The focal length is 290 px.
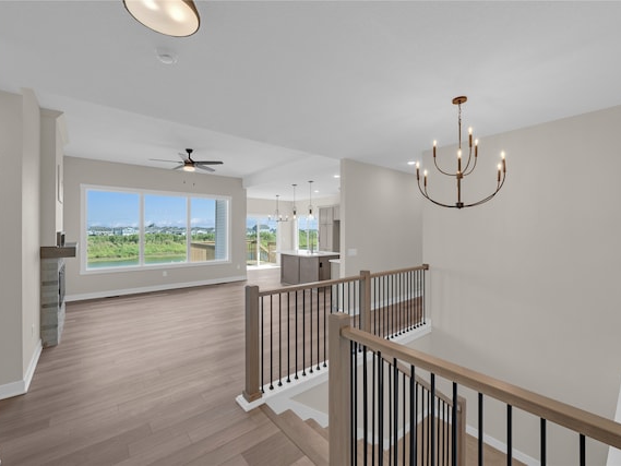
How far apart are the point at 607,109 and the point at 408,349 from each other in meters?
3.46

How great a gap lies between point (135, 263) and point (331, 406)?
6.29m

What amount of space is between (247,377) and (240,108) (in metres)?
2.47

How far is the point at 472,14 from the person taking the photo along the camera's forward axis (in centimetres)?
157

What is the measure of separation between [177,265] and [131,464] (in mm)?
5571

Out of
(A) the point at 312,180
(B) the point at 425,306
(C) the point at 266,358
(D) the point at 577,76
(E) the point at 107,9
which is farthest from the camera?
(A) the point at 312,180

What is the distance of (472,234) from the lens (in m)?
3.87

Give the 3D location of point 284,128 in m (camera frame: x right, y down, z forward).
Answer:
(-0.30, -1.21, 3.38)

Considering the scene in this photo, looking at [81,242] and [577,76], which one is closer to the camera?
[577,76]

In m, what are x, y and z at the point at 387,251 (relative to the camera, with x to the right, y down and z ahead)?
(1.51, 0.36, 5.58)

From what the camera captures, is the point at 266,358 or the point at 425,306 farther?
the point at 425,306

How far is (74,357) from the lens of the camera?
333cm

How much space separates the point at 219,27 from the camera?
5.71 feet

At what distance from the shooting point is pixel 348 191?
4.89 m

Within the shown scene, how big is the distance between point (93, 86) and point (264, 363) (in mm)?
3038

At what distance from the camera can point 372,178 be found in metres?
5.29

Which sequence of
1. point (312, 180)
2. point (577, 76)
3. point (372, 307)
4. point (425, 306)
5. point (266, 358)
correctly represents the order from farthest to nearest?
point (312, 180) → point (372, 307) → point (425, 306) → point (266, 358) → point (577, 76)

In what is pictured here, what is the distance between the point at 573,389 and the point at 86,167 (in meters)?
8.34

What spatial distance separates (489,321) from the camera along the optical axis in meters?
3.68

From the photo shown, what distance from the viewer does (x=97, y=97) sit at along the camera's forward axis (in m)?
2.66

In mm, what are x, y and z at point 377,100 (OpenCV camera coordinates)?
(619, -1215, 2657)

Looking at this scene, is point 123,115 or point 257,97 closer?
point 257,97

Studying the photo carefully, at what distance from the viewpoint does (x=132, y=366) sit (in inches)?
123
